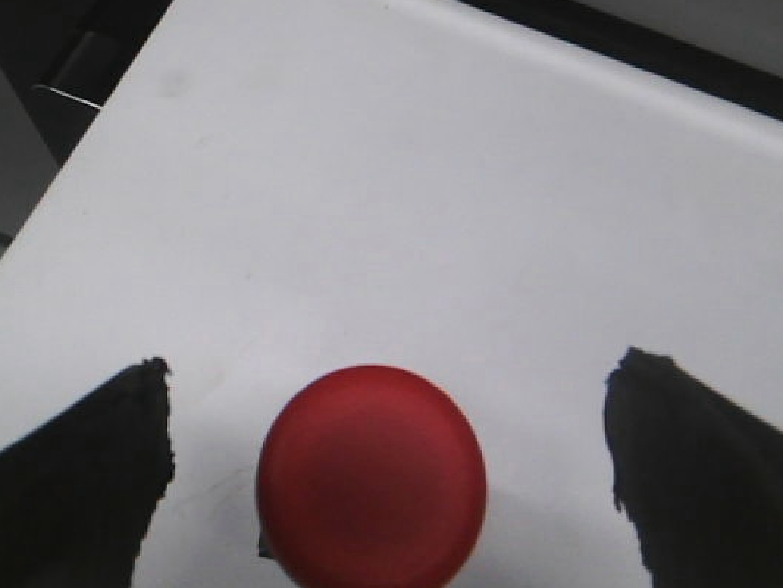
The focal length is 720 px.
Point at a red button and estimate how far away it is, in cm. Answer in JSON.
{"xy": [372, 471], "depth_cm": 11.9}
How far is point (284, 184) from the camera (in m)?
0.22
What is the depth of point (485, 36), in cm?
25.4
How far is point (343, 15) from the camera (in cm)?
25.0
